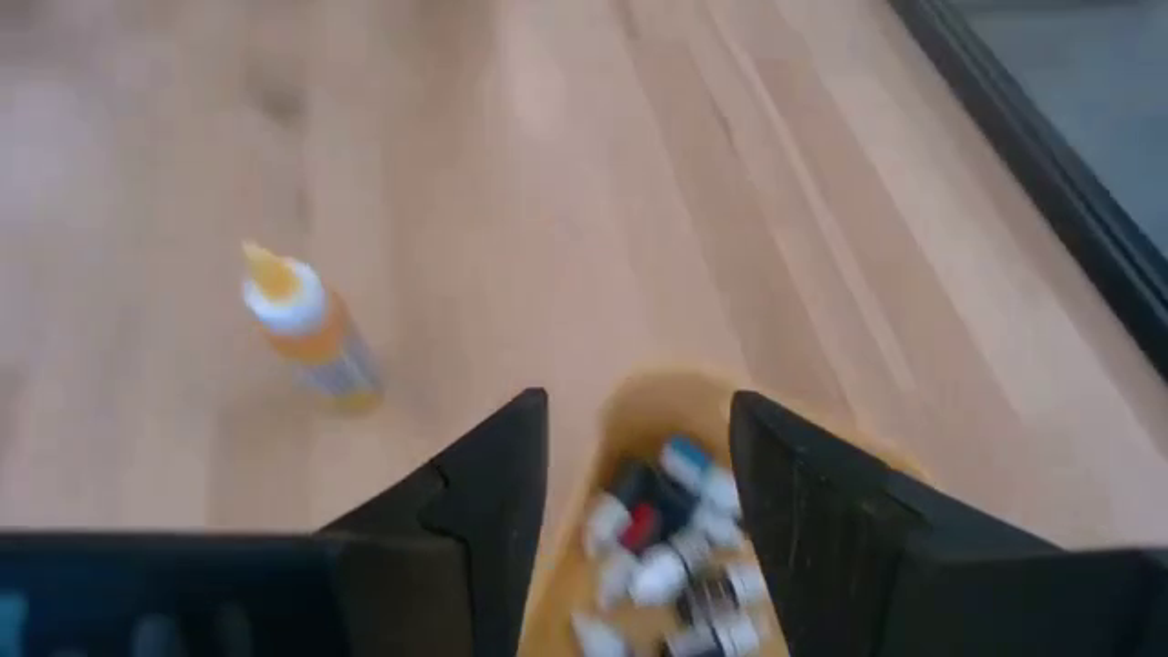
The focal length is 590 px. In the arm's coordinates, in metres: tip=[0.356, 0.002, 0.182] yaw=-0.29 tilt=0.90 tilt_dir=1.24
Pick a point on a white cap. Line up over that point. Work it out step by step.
White cap: pixel (590, 626)
Where the gripper would land: (587, 578)
Offset right in the image ≈ 0.001 m
Offset up in the image ≈ -0.021 m
Image right, in the arm's axes = (cos(yaw), sin(yaw)) = (cos(-0.29), sin(-0.29)) = (0.958, -0.286)
Image up, in the arm's axes = (-sin(yaw), cos(yaw)) = (0.286, 0.958)
Move = offset right · image right + offset up · image up = 0.001 · (0.958, -0.286) + (-0.021) · (0.286, 0.958) = (-0.005, -0.020) m
New position = tip + move = (0.356, 0.002) + (-0.005, -0.020) = (0.351, -0.018) m
Length of the move = √((-0.005)² + (-0.020)²) = 0.021 m
Lined up to begin with (within 0.02 m)? 0.021 ≥ 0.02, so no
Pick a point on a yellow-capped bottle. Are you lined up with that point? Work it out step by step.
Yellow-capped bottle: pixel (298, 309)
Where the gripper would land: (587, 578)
Offset right in the image ≈ -0.118 m
Offset up in the image ≈ 0.086 m
Image right, in the arm's axes = (cos(yaw), sin(yaw)) = (cos(-0.29), sin(-0.29)) = (0.958, -0.286)
Image up, in the arm's axes = (-sin(yaw), cos(yaw)) = (0.286, 0.958)
Move = offset right · image right + offset up · image up = -0.118 · (0.958, -0.286) + 0.086 · (0.286, 0.958) = (-0.088, 0.116) m
New position = tip + move = (0.356, 0.002) + (-0.088, 0.116) = (0.268, 0.118) m
Length of the move = √((-0.088)² + 0.116²) = 0.146 m
Lined up (within 0.02 m)? 0.146 ≥ 0.02, so no
